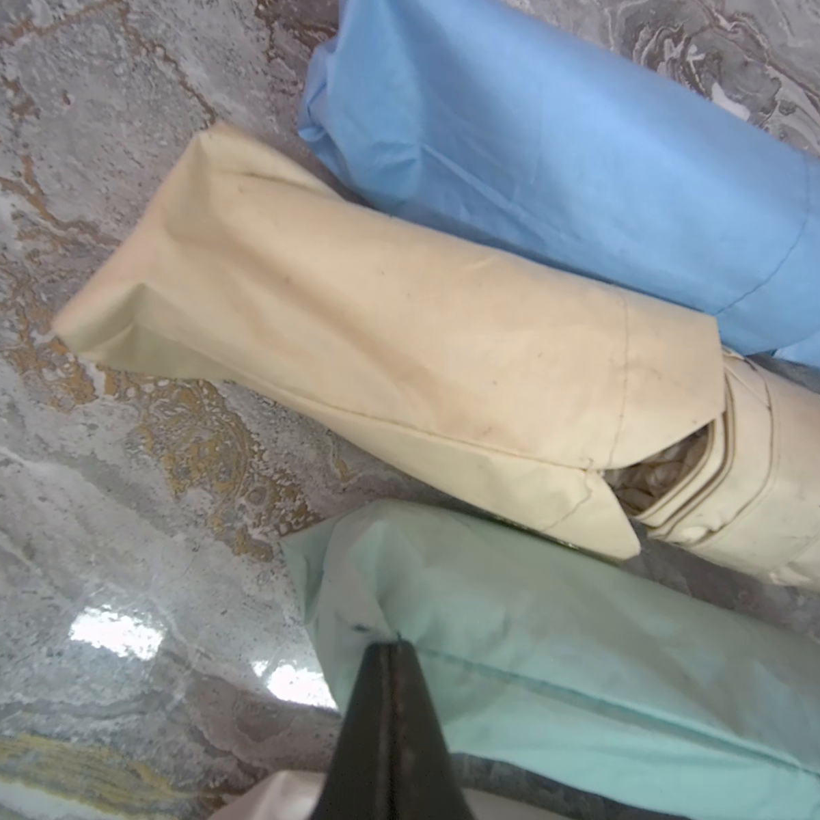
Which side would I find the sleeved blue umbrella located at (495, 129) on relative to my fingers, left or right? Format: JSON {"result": "right"}
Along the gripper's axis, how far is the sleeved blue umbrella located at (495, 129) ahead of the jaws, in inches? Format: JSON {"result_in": 2.8}
